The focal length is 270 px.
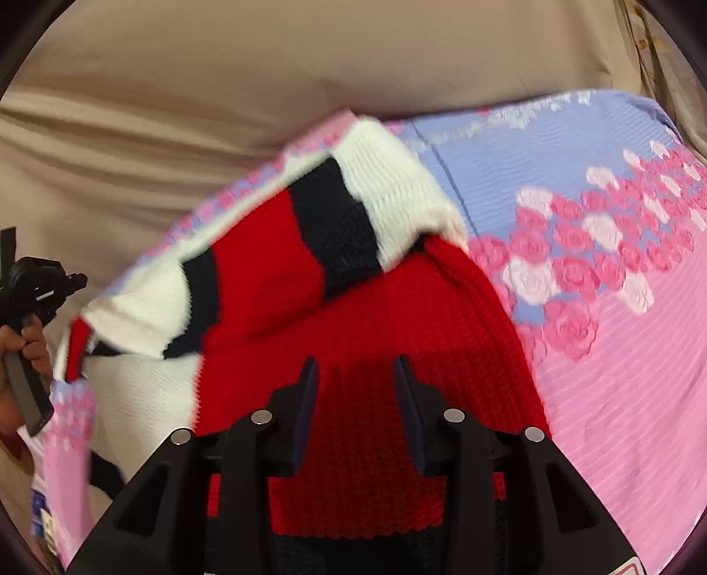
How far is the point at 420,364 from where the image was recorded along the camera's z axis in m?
0.127

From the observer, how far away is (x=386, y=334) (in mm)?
141

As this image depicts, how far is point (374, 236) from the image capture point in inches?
6.99

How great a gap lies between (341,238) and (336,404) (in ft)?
0.367

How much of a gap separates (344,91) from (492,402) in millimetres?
353

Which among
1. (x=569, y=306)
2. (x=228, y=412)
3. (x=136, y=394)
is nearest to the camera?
(x=569, y=306)

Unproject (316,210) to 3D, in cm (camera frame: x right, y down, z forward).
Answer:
(-3.2, -7.2, 21.6)

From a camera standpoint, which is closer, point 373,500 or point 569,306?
point 373,500

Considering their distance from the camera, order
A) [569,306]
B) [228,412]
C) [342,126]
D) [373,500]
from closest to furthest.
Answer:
[373,500], [569,306], [228,412], [342,126]

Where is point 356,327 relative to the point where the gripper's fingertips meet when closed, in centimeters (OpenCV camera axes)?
(-0.1, -2.1, 2.0)

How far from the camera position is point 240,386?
0.493 feet

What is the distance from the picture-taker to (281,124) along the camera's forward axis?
30.4 cm

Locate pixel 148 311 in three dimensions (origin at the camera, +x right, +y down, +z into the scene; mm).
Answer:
(-233, 14, 243)

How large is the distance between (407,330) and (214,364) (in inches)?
5.16

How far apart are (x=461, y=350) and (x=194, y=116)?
1.288 feet

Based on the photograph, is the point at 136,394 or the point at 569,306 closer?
the point at 569,306

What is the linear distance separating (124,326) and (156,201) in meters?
0.221

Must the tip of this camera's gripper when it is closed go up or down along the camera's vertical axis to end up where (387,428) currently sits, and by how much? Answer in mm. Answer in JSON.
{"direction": "down", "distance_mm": 21}

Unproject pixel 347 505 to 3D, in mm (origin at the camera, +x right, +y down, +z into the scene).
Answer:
(-3, 90, 94)

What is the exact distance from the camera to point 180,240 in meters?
0.300

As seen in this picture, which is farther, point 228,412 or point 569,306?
point 228,412

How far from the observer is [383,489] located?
95mm

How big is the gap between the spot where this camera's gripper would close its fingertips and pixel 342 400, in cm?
1.5

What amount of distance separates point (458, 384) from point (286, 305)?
0.114m

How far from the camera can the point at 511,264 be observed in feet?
0.480

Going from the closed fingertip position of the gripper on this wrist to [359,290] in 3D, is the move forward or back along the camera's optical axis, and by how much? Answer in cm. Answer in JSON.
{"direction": "forward", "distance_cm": 3.5}

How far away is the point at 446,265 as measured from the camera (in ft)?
0.490
